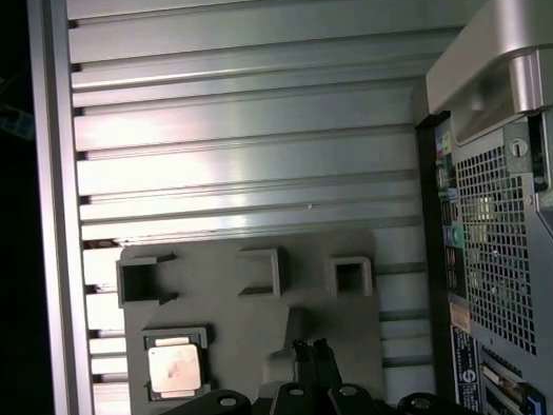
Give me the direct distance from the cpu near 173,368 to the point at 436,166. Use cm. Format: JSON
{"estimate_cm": 26.8}
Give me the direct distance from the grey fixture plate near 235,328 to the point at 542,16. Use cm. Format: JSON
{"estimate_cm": 29.4}
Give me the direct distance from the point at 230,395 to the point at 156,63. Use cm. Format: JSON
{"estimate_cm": 32.8}
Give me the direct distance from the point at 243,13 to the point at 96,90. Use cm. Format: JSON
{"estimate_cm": 14.7}
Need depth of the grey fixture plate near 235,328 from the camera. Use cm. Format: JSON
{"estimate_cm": 35.1}
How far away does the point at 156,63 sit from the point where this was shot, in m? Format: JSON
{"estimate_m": 0.371}
